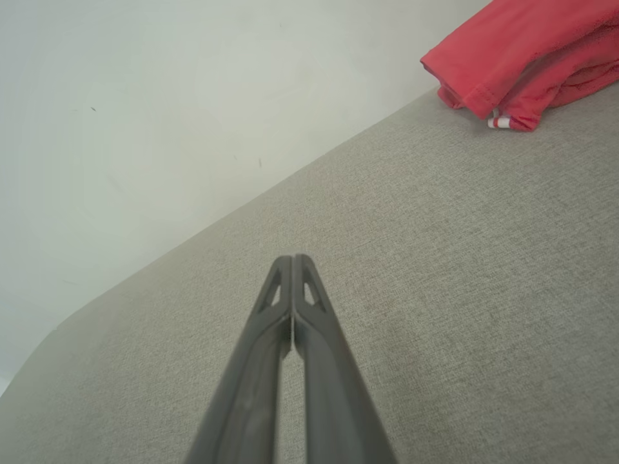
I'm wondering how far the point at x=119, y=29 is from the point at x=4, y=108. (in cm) 27.4 cm
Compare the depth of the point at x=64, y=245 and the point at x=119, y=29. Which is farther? The point at x=64, y=245
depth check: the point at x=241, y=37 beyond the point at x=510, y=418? Yes
